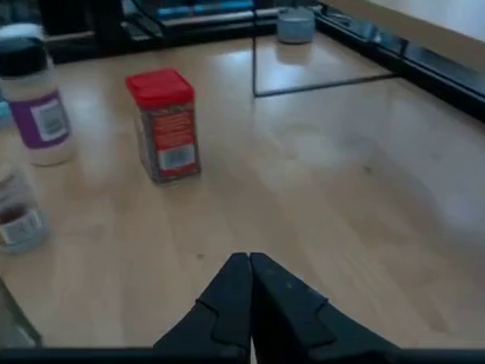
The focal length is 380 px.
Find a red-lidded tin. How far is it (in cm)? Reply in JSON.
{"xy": [160, 90], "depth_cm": 30.6}
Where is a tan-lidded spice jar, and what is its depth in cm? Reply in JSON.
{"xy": [1, 197], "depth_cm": 25.9}
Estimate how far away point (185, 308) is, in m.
0.24
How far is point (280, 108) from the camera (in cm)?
45.1
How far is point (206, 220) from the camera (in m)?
0.30
